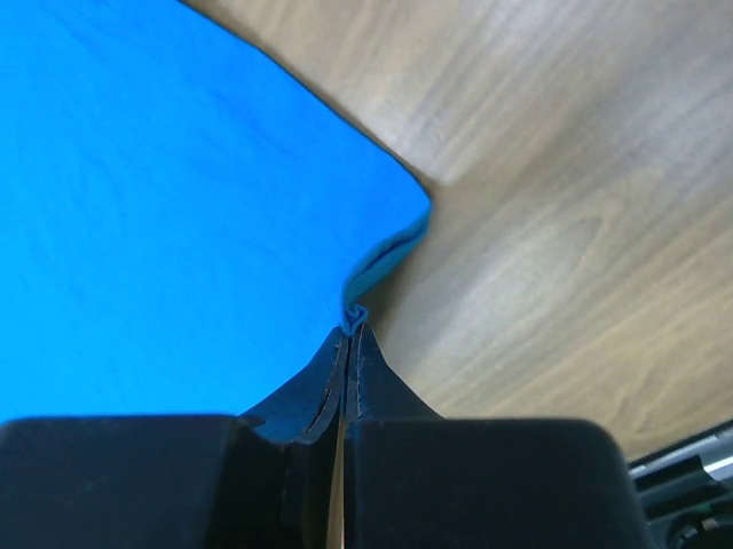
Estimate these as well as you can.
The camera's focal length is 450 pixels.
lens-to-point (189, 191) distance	26.2 cm
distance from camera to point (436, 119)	19.8 cm
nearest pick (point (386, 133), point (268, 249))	point (386, 133)
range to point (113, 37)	23.4 cm
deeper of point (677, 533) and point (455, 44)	point (677, 533)
